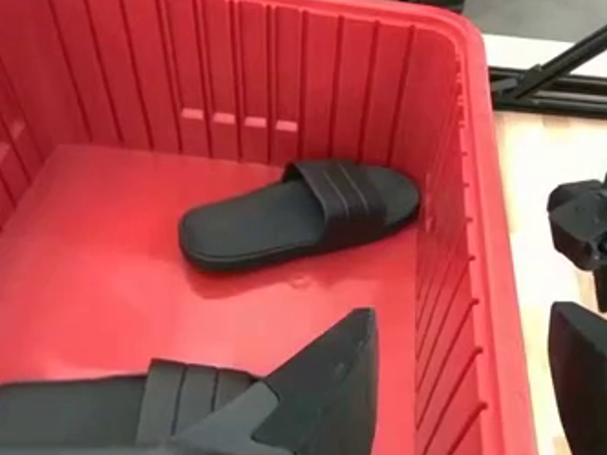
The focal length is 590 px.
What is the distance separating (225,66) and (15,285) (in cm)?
27.3

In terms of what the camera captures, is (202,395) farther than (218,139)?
No

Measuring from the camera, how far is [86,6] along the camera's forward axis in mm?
571

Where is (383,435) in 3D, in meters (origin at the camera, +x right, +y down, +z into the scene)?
(0.065, 0.168, 0.474)

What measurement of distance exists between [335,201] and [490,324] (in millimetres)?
271

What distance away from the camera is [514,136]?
72.7 centimetres

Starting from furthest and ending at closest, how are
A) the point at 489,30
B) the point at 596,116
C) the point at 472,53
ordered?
1. the point at 489,30
2. the point at 596,116
3. the point at 472,53

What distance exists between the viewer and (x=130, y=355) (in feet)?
1.74

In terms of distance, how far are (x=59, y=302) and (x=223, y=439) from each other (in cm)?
54.2

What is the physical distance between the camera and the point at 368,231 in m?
0.58

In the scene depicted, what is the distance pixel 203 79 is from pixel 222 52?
0.04 meters

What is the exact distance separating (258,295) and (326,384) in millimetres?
498

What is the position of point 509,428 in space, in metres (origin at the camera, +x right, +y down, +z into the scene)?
(0.100, 0.098, 0.275)

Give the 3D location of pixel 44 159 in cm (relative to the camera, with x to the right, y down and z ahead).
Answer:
(-26.3, -7.0, 67.4)

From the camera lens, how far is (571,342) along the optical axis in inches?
3.41

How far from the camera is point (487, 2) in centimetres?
261.3

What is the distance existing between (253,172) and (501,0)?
2402 mm

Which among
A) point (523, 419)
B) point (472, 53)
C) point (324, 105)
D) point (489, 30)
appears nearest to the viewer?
point (523, 419)

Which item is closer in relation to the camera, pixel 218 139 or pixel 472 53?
pixel 472 53

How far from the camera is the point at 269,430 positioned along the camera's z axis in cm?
6.4

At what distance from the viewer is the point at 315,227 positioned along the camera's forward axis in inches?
22.90

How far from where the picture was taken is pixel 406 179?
0.61 meters
